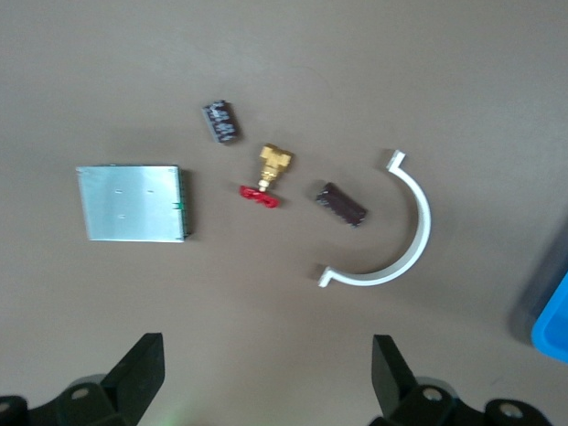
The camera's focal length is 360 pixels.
Question: Find the depth of the dark brown cylinder at pixel (341,203). Give it in centimetres. Reply in plain English.
Answer: Estimated at 44.3 cm.

Question: What's the 3D distance point (15,264) to point (504,165)? Give it in centimetres. Reply in plain English.
Answer: approx 69.7 cm

Question: Let me know the depth of point (15,264). Give it in centimetres. Reply in plain English.
Answer: I'd say 53.5 cm.

